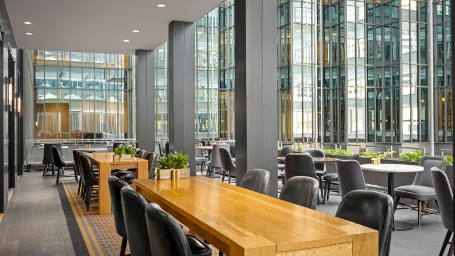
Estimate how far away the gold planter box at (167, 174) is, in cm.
428.9
